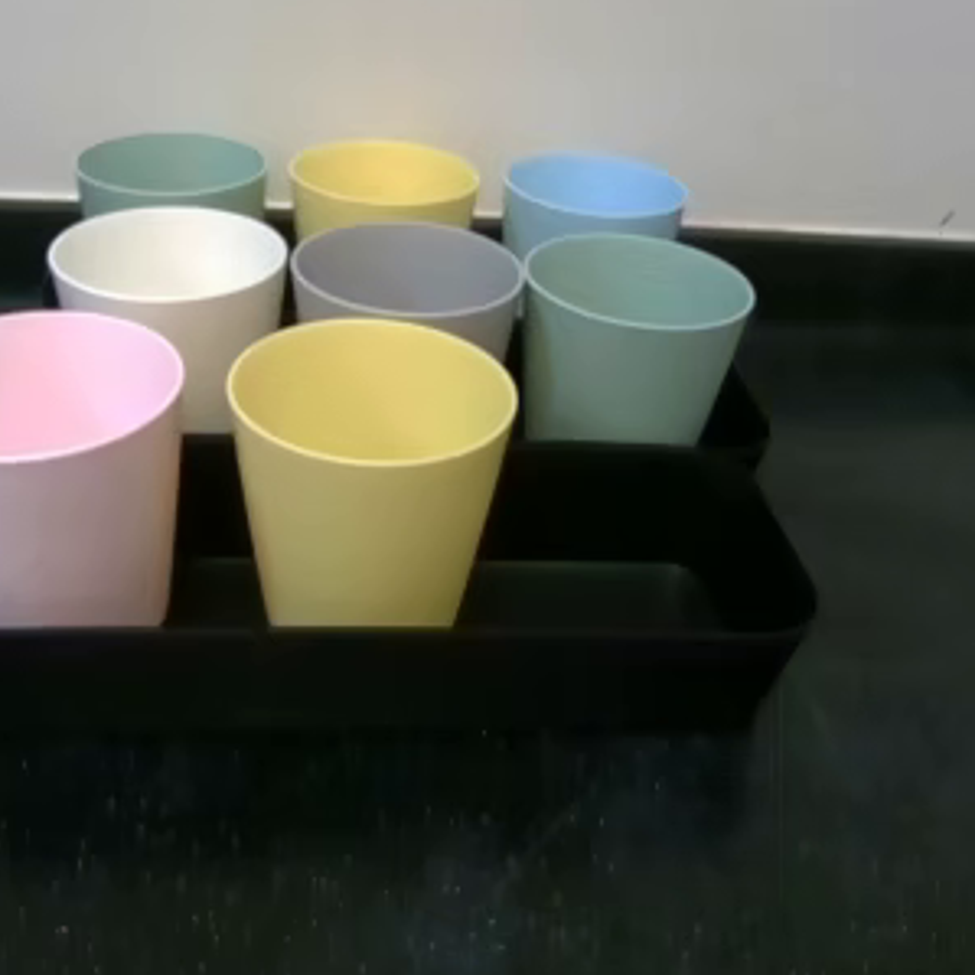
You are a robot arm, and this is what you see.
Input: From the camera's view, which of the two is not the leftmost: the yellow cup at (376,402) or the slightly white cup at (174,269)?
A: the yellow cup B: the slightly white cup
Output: A: the yellow cup
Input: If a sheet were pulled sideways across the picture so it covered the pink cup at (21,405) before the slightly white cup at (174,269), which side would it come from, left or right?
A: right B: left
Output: B: left
